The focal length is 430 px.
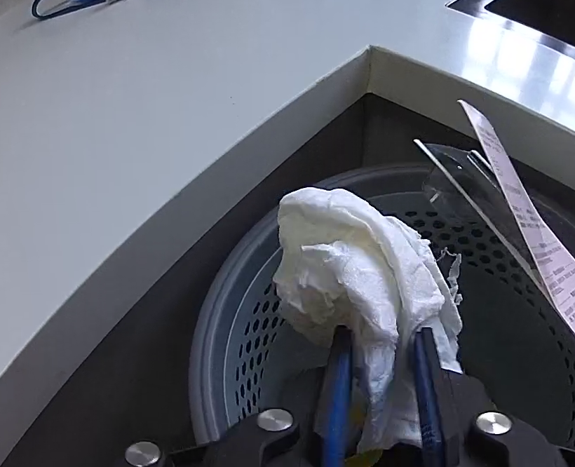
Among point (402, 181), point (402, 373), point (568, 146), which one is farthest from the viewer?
point (402, 181)

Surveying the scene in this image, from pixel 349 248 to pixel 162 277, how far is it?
12.6 cm

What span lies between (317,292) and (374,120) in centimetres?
20.6

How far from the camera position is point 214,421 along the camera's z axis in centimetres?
19.3

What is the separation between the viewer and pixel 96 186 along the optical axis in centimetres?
19.5

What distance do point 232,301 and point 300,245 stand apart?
12.3cm

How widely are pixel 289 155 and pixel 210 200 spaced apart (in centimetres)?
6.0

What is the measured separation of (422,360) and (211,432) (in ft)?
0.436

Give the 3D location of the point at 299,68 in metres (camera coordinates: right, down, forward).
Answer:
(0.004, -0.095, 0.237)

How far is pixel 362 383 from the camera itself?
0.109 meters

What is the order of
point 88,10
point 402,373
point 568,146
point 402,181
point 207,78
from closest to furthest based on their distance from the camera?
1. point 402,373
2. point 568,146
3. point 207,78
4. point 402,181
5. point 88,10

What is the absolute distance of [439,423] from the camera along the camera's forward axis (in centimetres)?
7.5

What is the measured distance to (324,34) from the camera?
26.2 centimetres

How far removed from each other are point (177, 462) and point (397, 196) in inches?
9.31

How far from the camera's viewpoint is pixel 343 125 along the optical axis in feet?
0.908

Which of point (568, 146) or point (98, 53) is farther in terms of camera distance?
point (98, 53)

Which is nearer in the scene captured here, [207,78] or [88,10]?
[207,78]

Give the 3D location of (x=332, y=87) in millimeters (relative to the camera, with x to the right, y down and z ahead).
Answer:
(24, -85, 239)

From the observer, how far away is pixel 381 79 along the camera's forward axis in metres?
0.262

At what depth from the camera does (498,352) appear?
34.7cm

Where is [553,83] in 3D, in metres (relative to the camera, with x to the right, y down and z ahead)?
(0.161, -0.096, 0.218)

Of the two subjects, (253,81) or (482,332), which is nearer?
(253,81)

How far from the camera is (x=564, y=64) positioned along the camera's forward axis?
232mm
